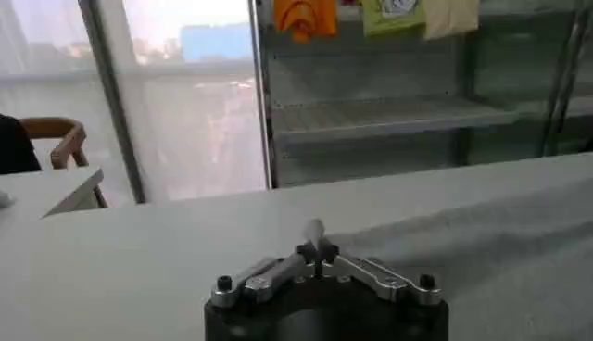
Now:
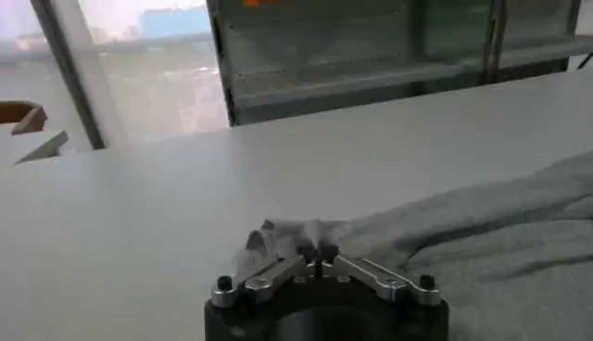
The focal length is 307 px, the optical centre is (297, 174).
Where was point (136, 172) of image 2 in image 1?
[174, 254]
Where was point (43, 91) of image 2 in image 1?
[85, 109]
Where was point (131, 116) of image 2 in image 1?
[165, 138]
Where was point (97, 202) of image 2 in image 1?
[127, 303]
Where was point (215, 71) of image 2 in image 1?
[253, 99]
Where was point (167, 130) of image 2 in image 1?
[199, 153]
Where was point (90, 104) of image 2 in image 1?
[128, 123]
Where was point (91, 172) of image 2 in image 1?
[122, 245]
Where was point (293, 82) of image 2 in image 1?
[335, 119]
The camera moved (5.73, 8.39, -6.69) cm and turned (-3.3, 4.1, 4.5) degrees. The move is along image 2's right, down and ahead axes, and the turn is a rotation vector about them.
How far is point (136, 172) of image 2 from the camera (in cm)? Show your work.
In image 1: (174, 254)
Lens distortion: small
Without the rotation = (174, 254) rotated by (3.3, -4.1, -4.5) degrees = (156, 248)
Parallax in y = 248 - 172 = 76 px
Pixels from centre = 248 - 174 = 74 px
Depth = (focal length * move down - pixels from centre * move ahead) / parallax = (307 * 8.39 - 74 * (-6.69)) / 76 = (2575.73 - (-495.06)) / 76 = 3070.79 / 76 = 40.4 cm
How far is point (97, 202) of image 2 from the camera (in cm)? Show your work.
In image 1: (127, 303)
Lens distortion: small
Without the rotation = (127, 303) rotated by (3.3, -4.1, -4.5) degrees = (112, 301)
Parallax in y = 301 - 202 = 99 px
Pixels from centre = 301 - 174 = 127 px
Depth = (focal length * move down - pixels from centre * move ahead) / parallax = (307 * 8.39 - 127 * (-6.69)) / 99 = (2575.73 - (-849.63)) / 99 = 3425.36 / 99 = 34.6 cm
